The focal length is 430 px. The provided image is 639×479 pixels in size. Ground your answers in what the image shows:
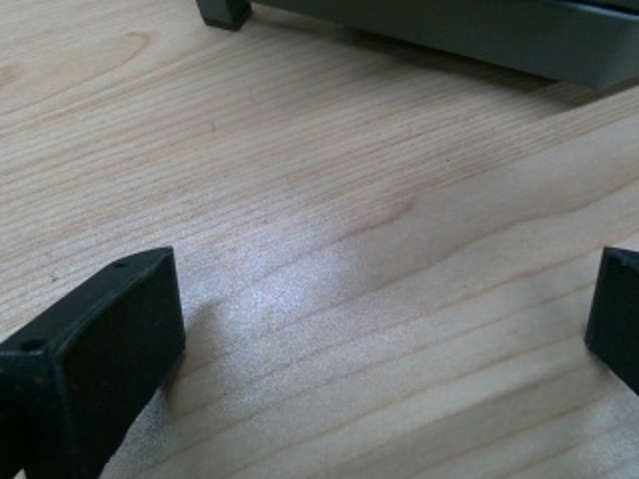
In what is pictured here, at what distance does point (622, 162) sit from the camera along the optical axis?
4.96 inches

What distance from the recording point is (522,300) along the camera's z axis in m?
0.108

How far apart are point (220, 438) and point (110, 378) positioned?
0.130ft

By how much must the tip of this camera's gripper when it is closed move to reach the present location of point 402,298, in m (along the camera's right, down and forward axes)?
(0.006, 0.009, -0.001)

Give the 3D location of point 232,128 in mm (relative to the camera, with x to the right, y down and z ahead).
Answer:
(-28, -36, 141)

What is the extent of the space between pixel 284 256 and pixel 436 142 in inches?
2.36

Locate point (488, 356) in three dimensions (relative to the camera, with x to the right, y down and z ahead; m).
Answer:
(0.041, 0.028, 0.102)

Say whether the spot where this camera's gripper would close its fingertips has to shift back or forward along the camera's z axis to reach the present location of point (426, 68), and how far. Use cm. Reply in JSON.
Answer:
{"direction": "forward", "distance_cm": 3.8}

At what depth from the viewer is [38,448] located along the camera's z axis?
0.058 metres

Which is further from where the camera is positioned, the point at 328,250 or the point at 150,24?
the point at 150,24

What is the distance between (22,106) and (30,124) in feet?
0.033

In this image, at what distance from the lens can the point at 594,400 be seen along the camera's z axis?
0.096 meters

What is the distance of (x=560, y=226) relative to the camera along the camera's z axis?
0.118 metres

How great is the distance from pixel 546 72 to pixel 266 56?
95mm

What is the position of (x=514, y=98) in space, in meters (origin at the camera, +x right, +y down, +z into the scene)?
(0.065, -0.047, 0.142)

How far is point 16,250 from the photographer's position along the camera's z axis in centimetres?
12.4

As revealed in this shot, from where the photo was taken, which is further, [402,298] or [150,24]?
[150,24]

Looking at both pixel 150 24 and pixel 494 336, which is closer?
pixel 494 336

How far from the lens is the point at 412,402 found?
99 mm

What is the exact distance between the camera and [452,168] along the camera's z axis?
0.129 m

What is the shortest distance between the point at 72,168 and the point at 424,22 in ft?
0.394

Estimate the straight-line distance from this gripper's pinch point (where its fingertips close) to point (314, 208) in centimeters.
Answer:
2.6

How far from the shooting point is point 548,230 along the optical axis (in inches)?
4.63

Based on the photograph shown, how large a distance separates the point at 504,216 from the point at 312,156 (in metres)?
0.059

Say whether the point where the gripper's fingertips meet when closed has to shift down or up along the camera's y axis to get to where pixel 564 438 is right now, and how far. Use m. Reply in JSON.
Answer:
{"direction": "down", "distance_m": 0.038}
